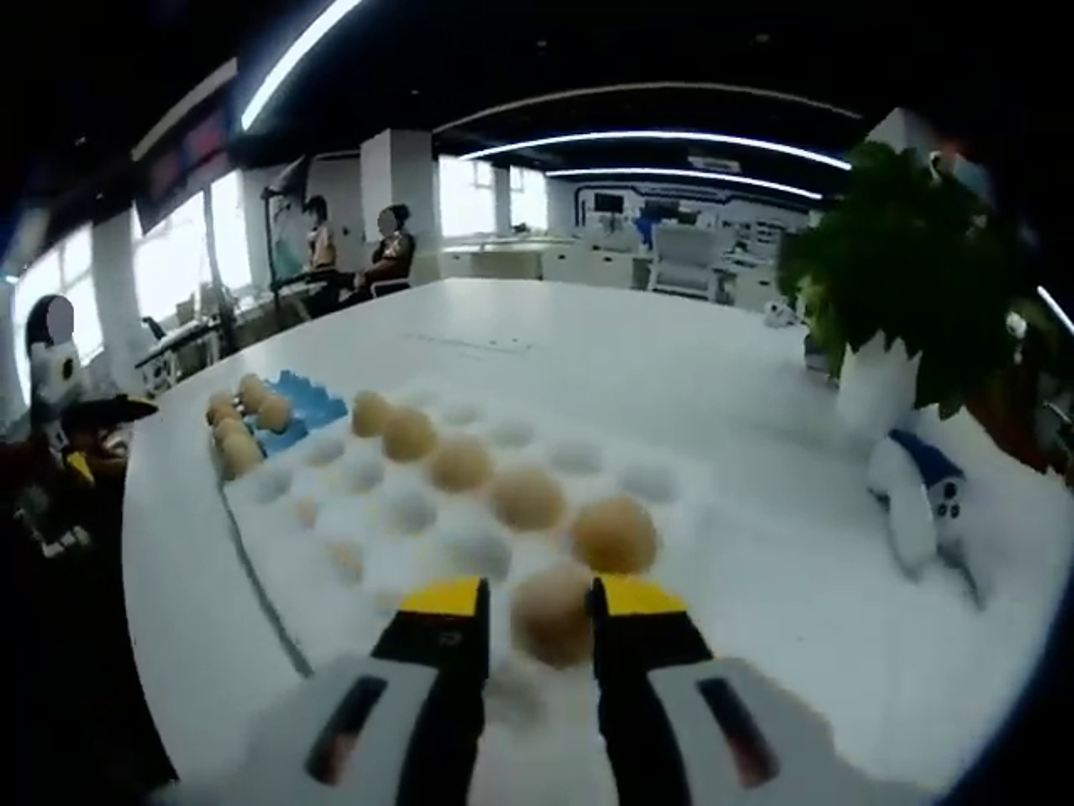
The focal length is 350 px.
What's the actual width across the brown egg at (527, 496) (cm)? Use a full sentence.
A gripper closing on the brown egg at (527, 496) needs an opening of about 4.0 centimeters.
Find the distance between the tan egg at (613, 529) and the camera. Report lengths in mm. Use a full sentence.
The tan egg at (613, 529) appears at a camera distance of 154 millimeters.
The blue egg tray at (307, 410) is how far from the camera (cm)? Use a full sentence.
The blue egg tray at (307, 410) appears at a camera distance of 29.8 centimeters.
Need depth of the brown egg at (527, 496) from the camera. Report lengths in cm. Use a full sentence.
The range from the camera to the brown egg at (527, 496) is 18.2 centimeters.
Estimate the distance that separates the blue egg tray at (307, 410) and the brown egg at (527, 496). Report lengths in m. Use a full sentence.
The vector from the blue egg tray at (307, 410) to the brown egg at (527, 496) has a length of 0.259 meters.
